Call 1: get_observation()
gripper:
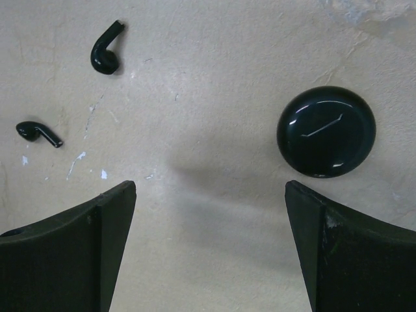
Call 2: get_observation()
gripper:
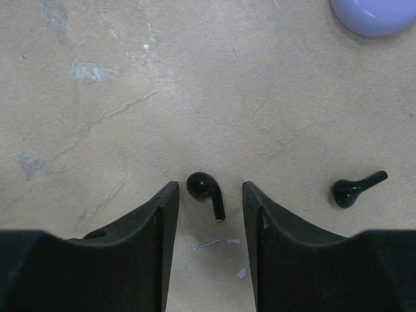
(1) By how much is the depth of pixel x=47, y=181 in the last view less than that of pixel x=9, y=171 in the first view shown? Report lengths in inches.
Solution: 1.8
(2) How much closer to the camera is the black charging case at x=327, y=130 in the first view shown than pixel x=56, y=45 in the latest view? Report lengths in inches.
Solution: 0.9
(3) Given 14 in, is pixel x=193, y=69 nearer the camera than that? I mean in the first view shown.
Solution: yep
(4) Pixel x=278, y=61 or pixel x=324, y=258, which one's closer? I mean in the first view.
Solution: pixel x=324, y=258
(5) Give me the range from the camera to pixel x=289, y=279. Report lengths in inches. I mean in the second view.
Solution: 2.4
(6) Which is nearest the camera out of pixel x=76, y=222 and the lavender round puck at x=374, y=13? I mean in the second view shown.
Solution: lavender round puck at x=374, y=13
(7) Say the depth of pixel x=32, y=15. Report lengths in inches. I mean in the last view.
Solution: 5.9
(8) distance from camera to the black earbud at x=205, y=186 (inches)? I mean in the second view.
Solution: 5.8
